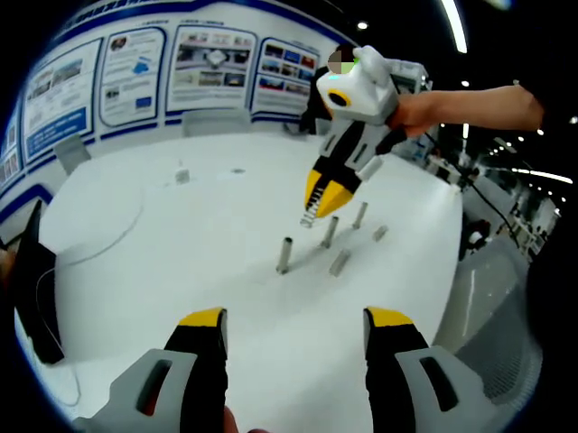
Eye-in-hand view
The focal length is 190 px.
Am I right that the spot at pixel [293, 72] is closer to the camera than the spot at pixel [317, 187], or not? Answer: No
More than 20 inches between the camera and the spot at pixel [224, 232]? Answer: No
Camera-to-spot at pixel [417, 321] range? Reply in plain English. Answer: Roughly 8.3 inches.
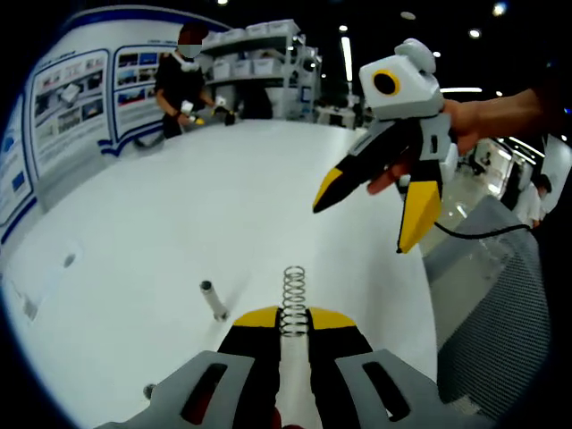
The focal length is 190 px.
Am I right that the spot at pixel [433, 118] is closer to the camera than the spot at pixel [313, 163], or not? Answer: Yes
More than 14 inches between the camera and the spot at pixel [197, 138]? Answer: Yes
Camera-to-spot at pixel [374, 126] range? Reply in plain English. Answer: Roughly 6.9 inches.
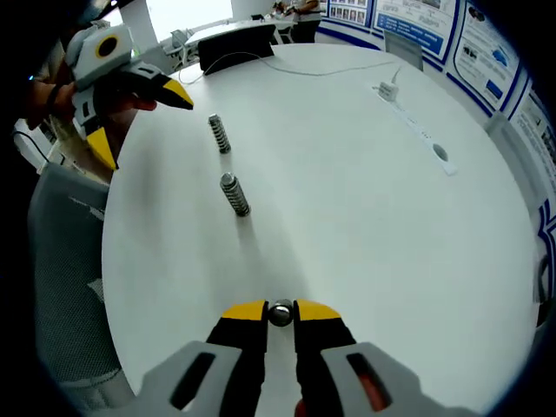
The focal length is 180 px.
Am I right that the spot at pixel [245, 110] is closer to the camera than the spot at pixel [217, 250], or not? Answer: No
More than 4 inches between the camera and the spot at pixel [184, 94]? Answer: Yes
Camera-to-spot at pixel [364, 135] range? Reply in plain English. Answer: Roughly 9.3 inches.
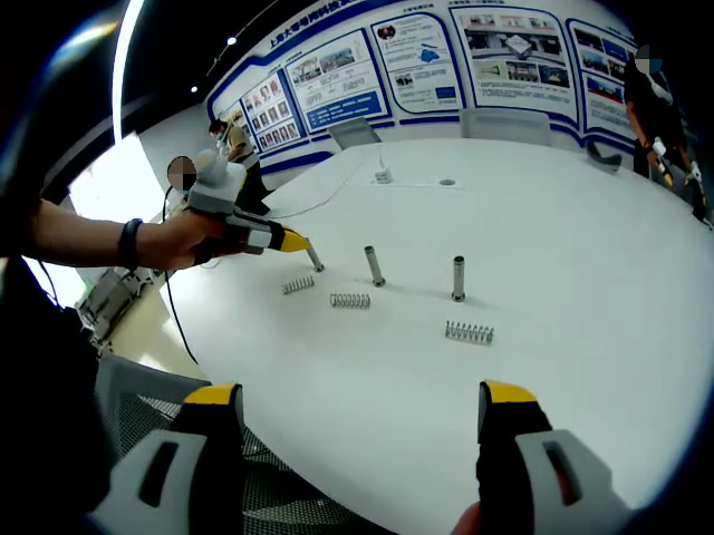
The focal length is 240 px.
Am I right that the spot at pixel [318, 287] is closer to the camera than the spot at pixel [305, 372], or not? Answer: No
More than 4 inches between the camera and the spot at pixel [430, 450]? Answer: Yes
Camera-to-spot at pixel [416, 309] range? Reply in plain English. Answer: Roughly 10.4 inches.
